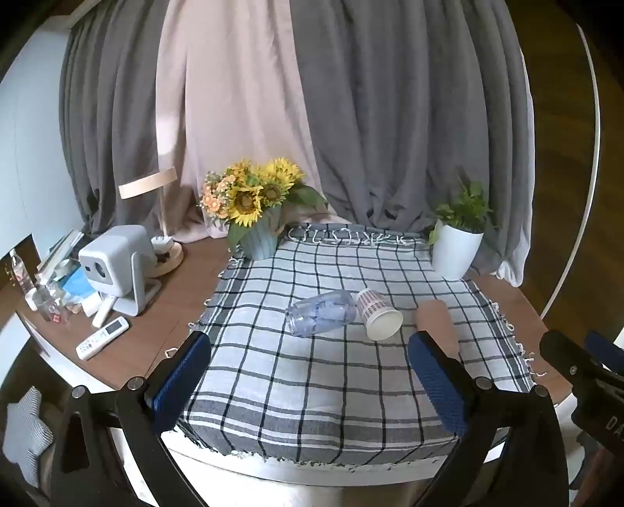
Based on this photo, what's the distance between the checked cloth at (x=336, y=396) and the white paper cup at (x=382, y=319) in centimeters? A rough figure will do. Answer in a sentence.
Answer:
The vector from the checked cloth at (x=336, y=396) to the white paper cup at (x=382, y=319) has a length of 15 centimeters.
The white paper cup at (x=382, y=319): how wide in centimeters? A rough figure will do. Answer in a sentence.
Answer:
The width of the white paper cup at (x=382, y=319) is 6 centimeters.
Which object has the greater depth, the checked cloth or the remote at (x=109, y=333)? Answer in a sentence.
Answer:
Of the checked cloth and the remote at (x=109, y=333), the one with the larger depth is the remote.
I'm trying to tell which is farther from the camera, the white potted plant at (x=456, y=238) or the white paper cup at (x=382, y=319). Answer in a sentence.
Answer:
Given the white potted plant at (x=456, y=238) and the white paper cup at (x=382, y=319), the farther one from the lens is the white potted plant.
